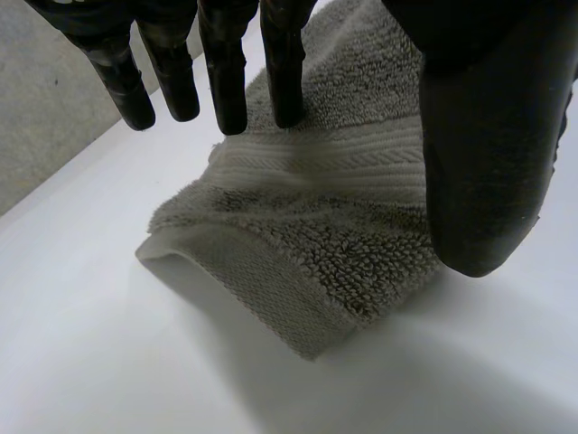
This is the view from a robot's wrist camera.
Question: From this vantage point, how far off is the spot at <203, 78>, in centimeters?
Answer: approximately 54.3 cm

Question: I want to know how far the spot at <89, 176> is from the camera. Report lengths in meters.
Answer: approximately 0.469 m

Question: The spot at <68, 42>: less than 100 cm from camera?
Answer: yes

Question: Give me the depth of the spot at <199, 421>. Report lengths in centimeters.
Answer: approximately 15.7 cm

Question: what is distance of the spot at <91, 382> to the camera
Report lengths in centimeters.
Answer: approximately 20.5 cm

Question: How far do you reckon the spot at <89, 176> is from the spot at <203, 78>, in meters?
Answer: approximately 0.221 m

